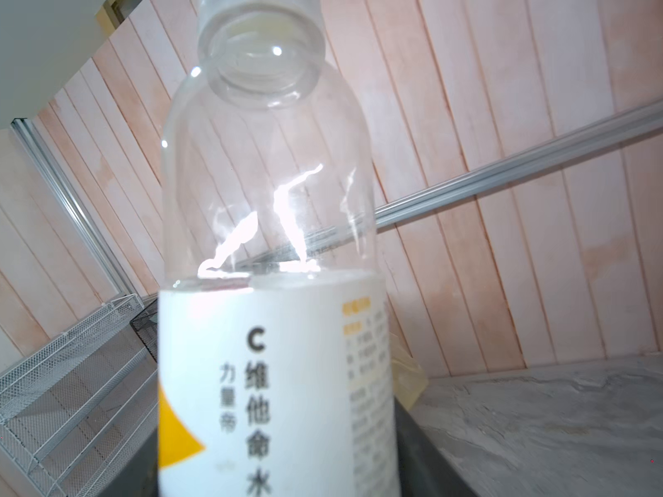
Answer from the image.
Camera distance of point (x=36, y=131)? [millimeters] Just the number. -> 605
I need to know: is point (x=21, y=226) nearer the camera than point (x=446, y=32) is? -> No
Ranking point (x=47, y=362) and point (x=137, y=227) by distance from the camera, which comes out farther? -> point (x=137, y=227)
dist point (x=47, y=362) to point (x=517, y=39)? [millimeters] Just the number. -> 1033
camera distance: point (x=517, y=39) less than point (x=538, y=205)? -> Yes
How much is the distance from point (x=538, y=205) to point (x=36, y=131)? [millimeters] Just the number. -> 1136
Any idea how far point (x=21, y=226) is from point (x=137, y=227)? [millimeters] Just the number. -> 249
